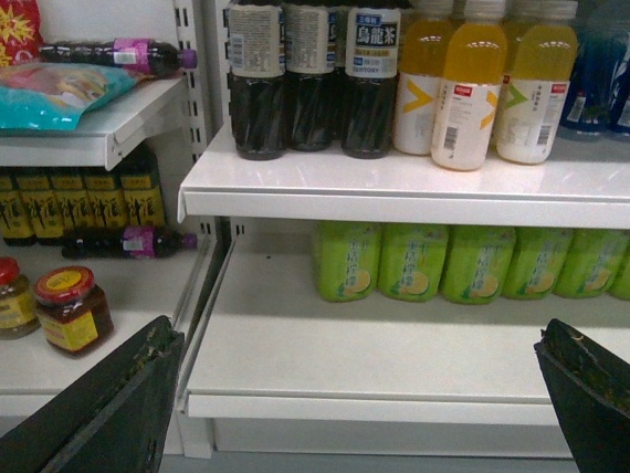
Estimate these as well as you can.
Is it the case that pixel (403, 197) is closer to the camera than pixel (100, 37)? Yep.
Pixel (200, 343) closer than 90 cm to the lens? Yep.
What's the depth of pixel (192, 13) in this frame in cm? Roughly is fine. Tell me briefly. It's about 74 cm away.
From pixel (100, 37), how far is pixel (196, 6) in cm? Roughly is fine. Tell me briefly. About 17 cm apart.
